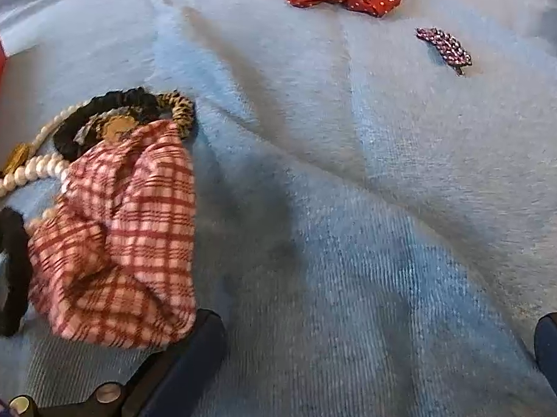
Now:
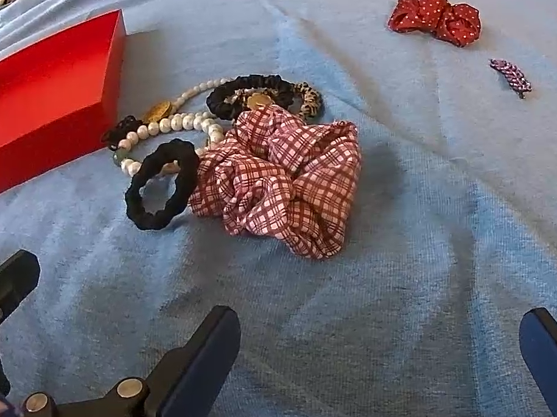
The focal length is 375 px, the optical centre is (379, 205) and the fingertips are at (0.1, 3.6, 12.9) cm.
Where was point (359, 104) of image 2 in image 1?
[240, 113]
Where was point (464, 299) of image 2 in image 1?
[407, 407]
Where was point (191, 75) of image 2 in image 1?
[58, 101]
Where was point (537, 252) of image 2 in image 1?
[500, 322]
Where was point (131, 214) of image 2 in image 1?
out of view
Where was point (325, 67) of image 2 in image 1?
[203, 65]
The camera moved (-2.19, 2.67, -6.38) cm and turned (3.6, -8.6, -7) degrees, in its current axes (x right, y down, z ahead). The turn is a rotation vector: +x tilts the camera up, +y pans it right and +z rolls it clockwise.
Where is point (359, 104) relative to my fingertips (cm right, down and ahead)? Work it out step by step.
Same point in image 1: (240, 113)
Lens distortion: too large to triangulate
Depth by eye ≈ 24.8 cm
Right of the camera ≈ -1.4 cm
Down from the camera ≈ -6.9 cm
Offset = (right, down, depth) - fingertips = (-1.4, -6.9, 24.8) - (0.1, 3.6, 12.9) = (-1.5, -10.5, 11.9) cm
Is that point where the fingertips would close? no
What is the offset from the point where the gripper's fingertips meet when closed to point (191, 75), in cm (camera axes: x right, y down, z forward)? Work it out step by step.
Same point in image 1: (58, 101)
Lens distortion: too large to triangulate
Depth by eye ≈ 27.5 cm
Right of the camera ≈ -16.0 cm
Down from the camera ≈ -11.1 cm
Offset = (right, down, depth) - fingertips = (-16.0, -11.1, 27.5) - (0.1, 3.6, 12.9) = (-16.1, -14.7, 14.6) cm
Is that point where the fingertips would close? no
